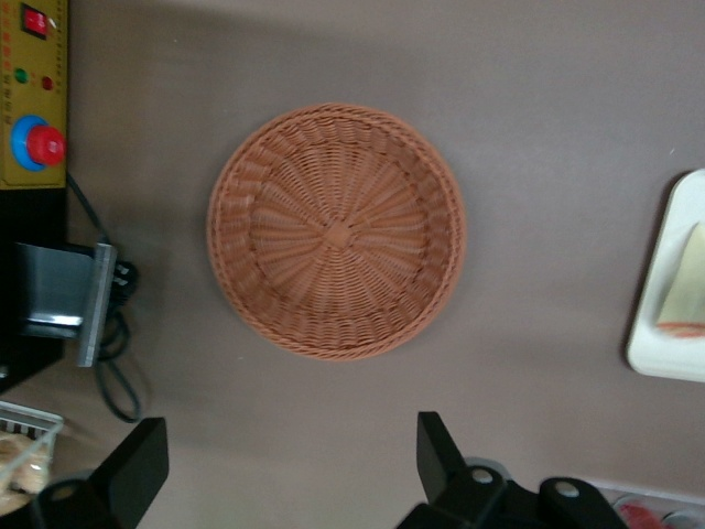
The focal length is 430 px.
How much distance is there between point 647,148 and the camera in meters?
0.509

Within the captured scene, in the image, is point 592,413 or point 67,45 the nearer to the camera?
point 67,45

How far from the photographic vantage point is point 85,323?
0.506 m

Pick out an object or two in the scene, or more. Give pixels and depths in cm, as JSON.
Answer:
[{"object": "sandwich", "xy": [685, 292], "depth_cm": 54.3}, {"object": "tray", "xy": [666, 353], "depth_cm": 56.2}, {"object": "basket", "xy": [336, 231], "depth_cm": 52.9}]

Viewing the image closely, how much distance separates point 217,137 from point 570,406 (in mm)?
586

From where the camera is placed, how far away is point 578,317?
0.558m

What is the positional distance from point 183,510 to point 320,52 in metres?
0.675

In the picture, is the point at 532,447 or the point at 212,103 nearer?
the point at 212,103

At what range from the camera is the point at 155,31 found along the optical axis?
49.8cm

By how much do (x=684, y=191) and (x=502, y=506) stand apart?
576 mm

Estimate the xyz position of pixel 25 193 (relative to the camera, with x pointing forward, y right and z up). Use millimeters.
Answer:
(469, -364, 85)

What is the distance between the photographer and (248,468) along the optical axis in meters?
0.625

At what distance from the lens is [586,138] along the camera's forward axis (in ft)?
1.670

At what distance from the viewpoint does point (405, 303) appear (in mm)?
533

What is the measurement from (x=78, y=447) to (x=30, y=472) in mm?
58

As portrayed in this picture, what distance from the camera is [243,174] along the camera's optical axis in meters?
0.490

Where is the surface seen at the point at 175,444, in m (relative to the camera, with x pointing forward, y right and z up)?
(0.619, -0.262, -0.254)

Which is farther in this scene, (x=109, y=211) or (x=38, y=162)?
(x=109, y=211)
